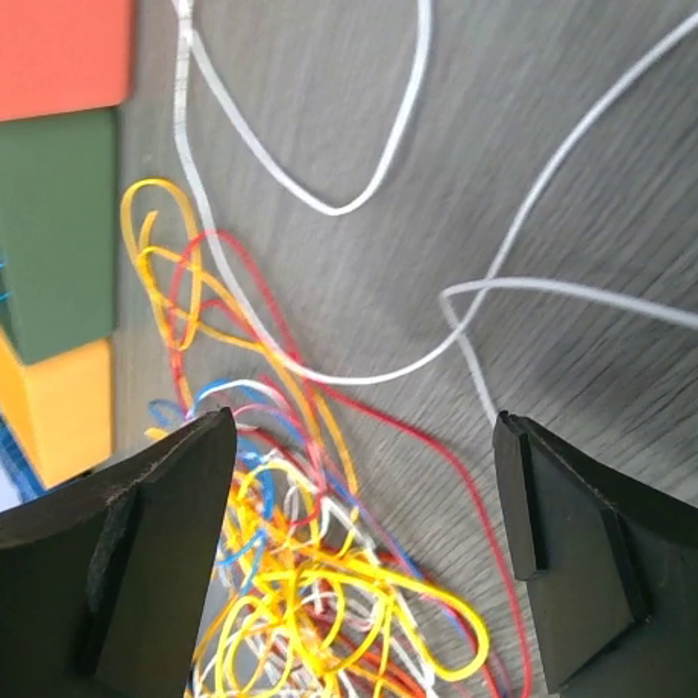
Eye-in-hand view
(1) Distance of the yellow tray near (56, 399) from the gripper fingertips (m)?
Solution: 0.343 m
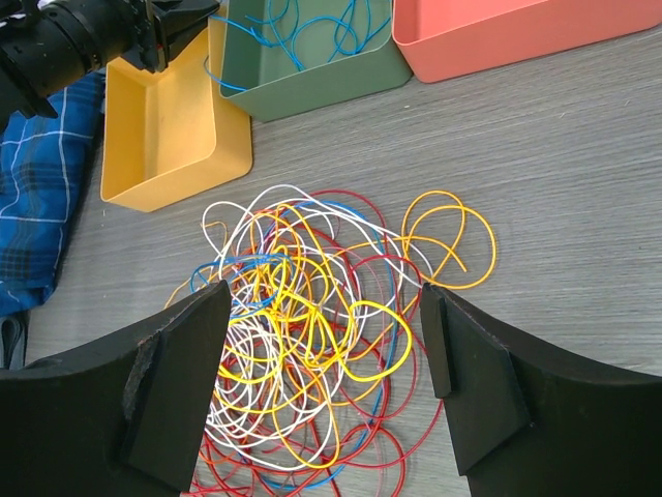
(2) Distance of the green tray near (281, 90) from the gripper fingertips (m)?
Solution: 0.283 m
